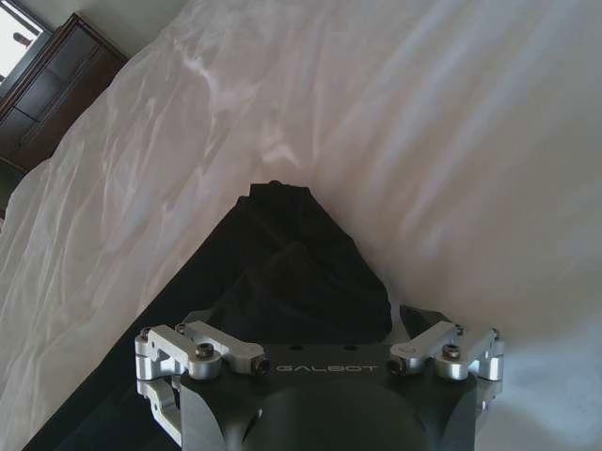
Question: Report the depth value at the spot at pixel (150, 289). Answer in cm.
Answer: 38.5cm.

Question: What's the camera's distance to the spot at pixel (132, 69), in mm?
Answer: About 1250mm.

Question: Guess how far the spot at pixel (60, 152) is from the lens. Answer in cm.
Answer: 121.8cm.

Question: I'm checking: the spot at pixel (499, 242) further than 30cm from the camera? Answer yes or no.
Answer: No.

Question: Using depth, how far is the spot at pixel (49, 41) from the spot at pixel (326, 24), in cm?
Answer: Roughly 276.4cm.

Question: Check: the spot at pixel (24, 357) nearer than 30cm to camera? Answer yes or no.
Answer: No.

